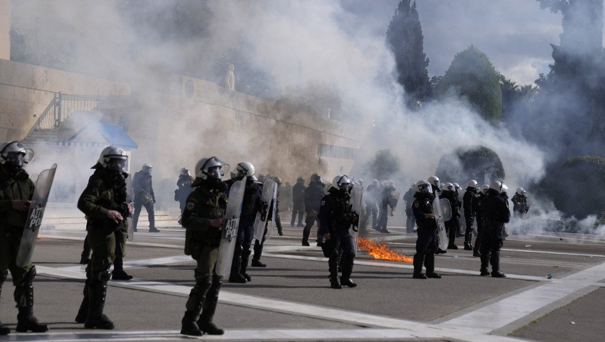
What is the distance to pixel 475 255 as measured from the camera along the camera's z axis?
47.3ft

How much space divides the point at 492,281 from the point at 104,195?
6666mm

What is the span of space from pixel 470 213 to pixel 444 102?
2638cm

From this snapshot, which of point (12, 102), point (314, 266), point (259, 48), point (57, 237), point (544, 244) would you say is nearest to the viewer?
point (314, 266)

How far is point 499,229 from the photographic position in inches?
426

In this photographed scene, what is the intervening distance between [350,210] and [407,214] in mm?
14046

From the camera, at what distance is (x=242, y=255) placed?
9055 mm

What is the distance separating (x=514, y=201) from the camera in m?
21.7

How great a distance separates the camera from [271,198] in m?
10.2

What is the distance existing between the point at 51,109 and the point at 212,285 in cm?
2183

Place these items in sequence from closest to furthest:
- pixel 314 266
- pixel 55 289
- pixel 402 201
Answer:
1. pixel 55 289
2. pixel 314 266
3. pixel 402 201

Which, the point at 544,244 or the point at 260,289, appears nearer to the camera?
the point at 260,289

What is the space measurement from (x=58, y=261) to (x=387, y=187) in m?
14.0

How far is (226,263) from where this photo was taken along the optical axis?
539cm

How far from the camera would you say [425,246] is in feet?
32.9

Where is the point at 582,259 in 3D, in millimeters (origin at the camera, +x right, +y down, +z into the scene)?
(6371, 2014, 14789)

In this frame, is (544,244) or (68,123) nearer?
(544,244)

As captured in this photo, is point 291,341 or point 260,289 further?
point 260,289

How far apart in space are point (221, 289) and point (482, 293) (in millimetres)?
3495

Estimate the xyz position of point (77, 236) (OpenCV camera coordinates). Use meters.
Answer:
(-5.39, 1.57, 15.59)

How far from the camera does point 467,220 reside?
1574 centimetres

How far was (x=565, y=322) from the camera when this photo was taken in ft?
22.4

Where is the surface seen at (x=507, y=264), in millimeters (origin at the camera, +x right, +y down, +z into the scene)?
(4057, 1853, 12836)
